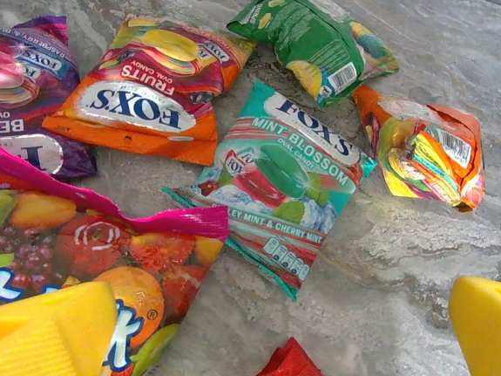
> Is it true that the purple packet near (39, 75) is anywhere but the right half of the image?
yes
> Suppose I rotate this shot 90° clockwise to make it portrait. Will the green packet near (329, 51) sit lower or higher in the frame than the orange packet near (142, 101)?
lower
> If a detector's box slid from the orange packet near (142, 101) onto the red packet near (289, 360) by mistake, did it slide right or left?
right
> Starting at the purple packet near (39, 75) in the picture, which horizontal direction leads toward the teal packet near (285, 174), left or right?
right
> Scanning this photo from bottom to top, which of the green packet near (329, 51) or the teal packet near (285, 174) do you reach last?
the green packet
